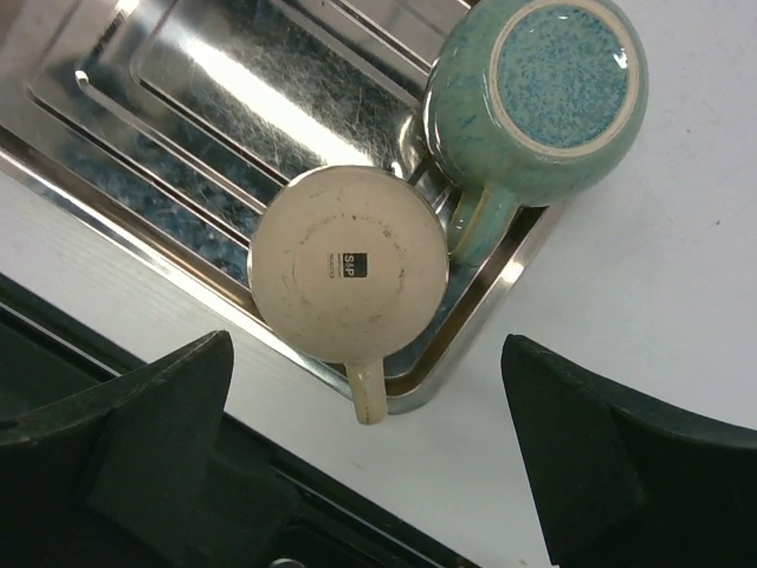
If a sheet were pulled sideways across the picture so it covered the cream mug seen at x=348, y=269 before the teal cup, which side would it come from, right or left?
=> left
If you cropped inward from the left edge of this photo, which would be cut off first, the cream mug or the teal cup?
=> the cream mug
